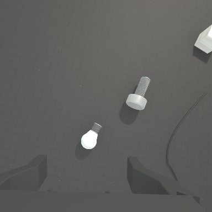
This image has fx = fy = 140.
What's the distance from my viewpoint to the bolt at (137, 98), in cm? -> 27.0 centimeters
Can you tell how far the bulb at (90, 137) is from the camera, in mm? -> 248 millimeters
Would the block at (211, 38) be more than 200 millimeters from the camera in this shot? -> yes
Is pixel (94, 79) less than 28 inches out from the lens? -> yes
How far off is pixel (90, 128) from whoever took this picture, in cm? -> 27.8 centimeters
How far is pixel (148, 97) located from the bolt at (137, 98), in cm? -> 5.7 centimeters
